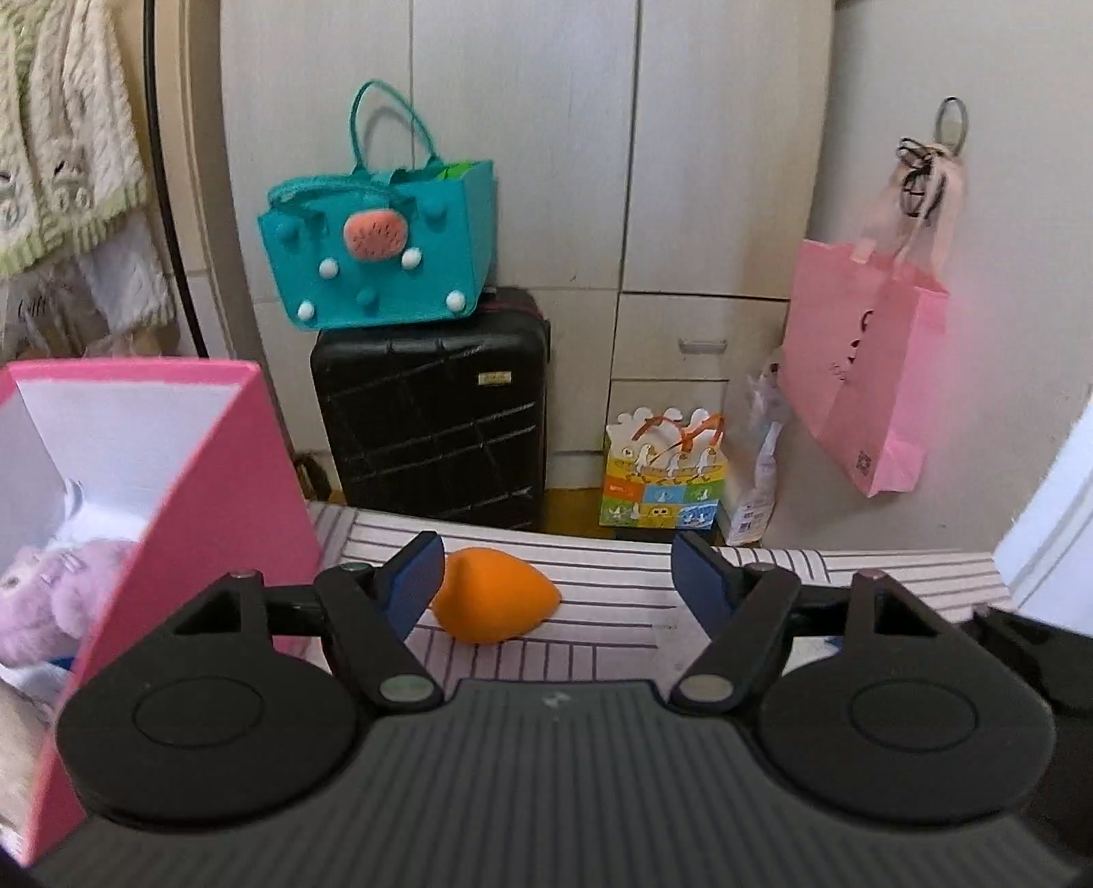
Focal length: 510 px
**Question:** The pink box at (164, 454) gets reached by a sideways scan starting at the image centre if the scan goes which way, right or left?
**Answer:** Left

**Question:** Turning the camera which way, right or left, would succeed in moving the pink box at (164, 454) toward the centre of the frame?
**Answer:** Left

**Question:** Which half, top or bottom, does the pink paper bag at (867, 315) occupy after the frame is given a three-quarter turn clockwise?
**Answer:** Top

